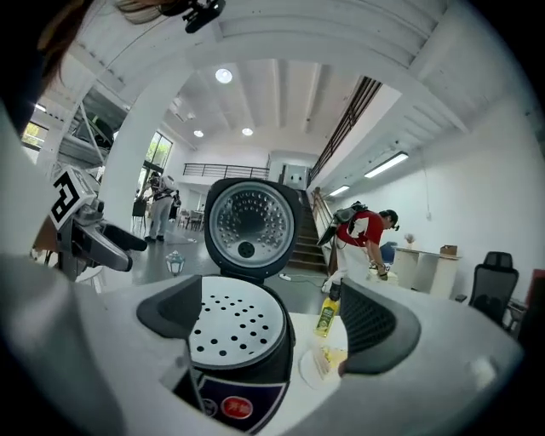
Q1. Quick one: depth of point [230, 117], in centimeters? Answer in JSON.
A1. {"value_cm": 543.3}

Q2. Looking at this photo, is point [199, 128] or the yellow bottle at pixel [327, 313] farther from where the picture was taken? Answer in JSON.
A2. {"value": "point [199, 128]"}

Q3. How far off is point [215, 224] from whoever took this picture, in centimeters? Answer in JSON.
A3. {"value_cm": 34.8}

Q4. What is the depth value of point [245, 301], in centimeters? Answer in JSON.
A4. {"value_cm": 27.0}

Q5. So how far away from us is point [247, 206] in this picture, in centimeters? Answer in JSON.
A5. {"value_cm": 34.3}

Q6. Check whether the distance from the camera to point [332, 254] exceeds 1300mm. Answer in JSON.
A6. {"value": true}

